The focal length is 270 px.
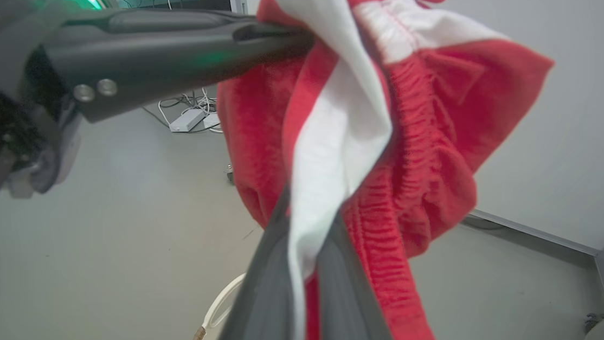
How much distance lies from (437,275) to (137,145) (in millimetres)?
1201

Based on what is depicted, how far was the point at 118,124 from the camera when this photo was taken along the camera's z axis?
1.311 m

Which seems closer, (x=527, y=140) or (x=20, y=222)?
(x=527, y=140)

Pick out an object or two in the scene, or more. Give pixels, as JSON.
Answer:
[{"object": "white strip", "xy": [337, 138]}]

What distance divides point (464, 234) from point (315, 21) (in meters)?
0.767

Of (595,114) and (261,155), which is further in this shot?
(595,114)

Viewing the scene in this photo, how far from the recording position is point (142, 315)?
55.4 centimetres

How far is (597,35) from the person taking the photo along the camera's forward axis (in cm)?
37.8

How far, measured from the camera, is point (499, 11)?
436mm

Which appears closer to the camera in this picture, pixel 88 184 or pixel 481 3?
pixel 481 3

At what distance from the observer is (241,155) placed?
108mm

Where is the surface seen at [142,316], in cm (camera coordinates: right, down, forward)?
(-33.3, 30.8, 55.0)

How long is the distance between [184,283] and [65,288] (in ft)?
0.957

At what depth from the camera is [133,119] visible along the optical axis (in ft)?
4.445

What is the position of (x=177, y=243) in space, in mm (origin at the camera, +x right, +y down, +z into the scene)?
(-329, 194, 701)

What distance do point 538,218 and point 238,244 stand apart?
2.335 feet

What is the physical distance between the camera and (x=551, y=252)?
0.617 meters

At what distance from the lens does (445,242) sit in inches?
26.16
